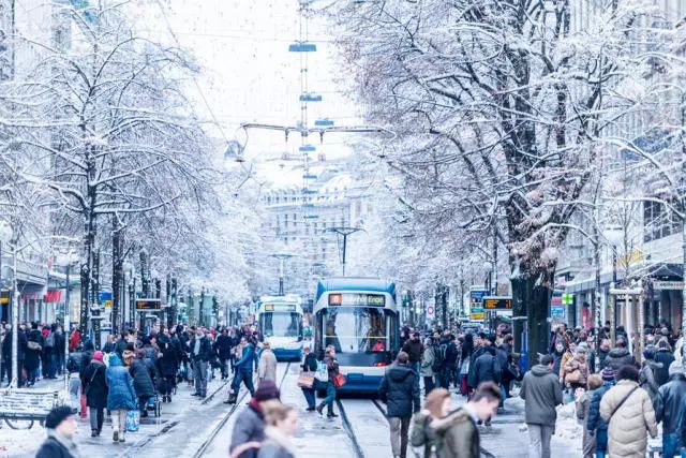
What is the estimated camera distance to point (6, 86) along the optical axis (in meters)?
28.7

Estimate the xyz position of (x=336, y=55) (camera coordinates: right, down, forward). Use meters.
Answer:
(-0.16, -3.94, 32.25)

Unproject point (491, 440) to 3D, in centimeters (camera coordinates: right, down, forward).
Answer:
(265, 377, 2538)

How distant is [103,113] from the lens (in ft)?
111

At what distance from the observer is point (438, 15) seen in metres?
30.3

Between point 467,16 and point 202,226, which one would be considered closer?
point 467,16

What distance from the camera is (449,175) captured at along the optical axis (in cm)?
3744

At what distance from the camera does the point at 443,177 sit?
119ft

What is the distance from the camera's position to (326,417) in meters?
31.8

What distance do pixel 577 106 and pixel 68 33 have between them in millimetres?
14354

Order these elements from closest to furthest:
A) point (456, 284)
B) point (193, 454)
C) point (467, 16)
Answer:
1. point (193, 454)
2. point (467, 16)
3. point (456, 284)

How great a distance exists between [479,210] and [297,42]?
798 cm

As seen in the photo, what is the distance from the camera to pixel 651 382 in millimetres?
19875

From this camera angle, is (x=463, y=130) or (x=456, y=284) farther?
(x=456, y=284)

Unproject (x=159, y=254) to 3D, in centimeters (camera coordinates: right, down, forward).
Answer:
(-644, 90, 4975)

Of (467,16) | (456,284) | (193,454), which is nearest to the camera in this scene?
(193,454)

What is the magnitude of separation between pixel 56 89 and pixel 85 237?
6.65 m

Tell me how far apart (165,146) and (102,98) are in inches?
76.3

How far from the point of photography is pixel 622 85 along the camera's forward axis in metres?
27.0

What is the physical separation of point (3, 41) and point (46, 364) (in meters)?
17.8

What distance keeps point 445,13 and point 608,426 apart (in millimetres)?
15608

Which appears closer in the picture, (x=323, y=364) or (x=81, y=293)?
(x=323, y=364)

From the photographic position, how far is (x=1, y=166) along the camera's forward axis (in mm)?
25219
